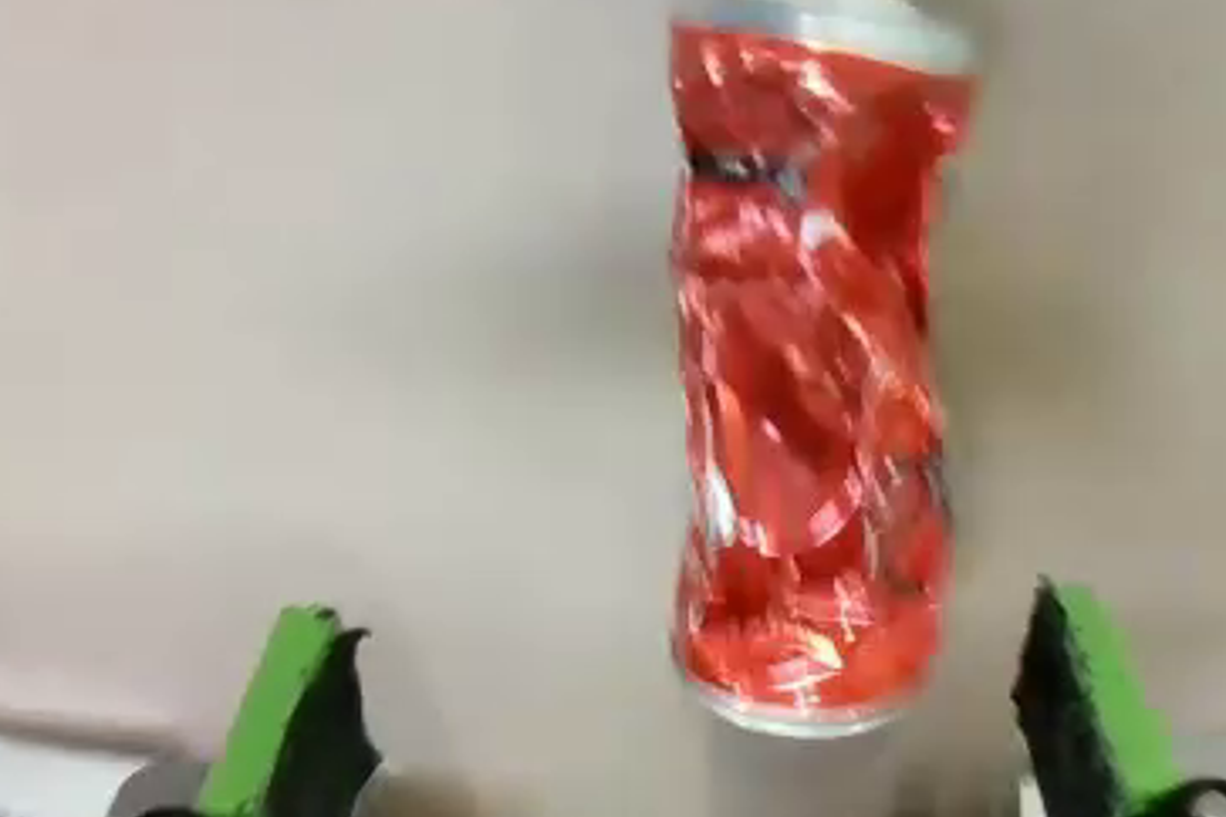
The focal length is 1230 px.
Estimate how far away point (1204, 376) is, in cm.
23.0
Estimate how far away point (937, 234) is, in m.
0.232
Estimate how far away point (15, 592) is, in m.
0.300
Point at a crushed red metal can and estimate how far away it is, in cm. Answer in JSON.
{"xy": [819, 89], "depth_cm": 18.3}
